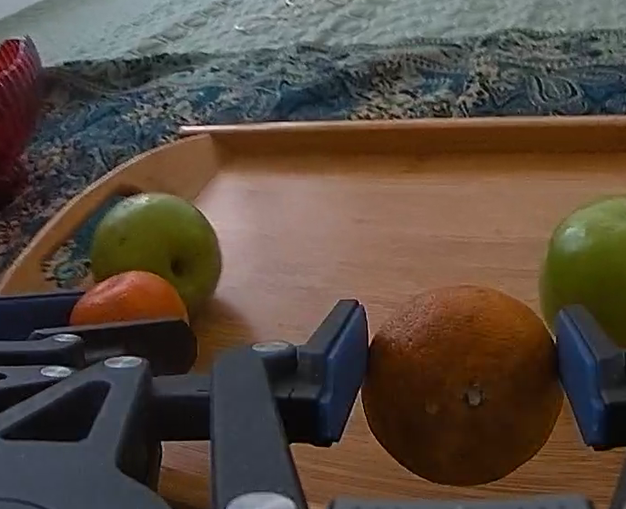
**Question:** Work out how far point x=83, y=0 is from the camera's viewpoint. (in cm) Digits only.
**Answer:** 130.5

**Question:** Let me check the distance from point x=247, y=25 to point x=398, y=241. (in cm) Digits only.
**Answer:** 53.0

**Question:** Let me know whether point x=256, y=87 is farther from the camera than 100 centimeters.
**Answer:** No

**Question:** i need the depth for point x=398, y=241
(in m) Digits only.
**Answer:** 0.312

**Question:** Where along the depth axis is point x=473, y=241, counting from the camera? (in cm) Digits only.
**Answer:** 29.7

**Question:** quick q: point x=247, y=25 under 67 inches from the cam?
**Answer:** Yes

